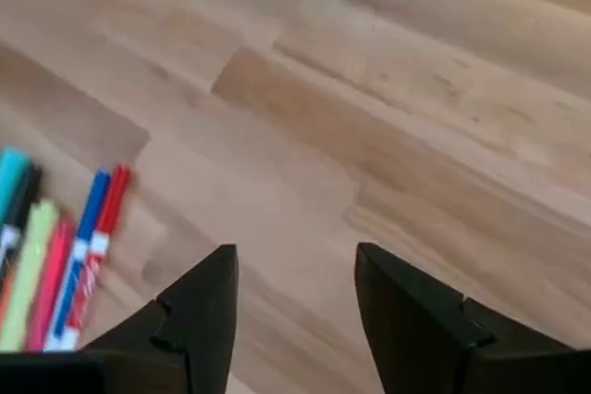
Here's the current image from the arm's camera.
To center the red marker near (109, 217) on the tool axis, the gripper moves 0.108 m left and 0.060 m down.
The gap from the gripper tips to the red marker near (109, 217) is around 0.200 m.
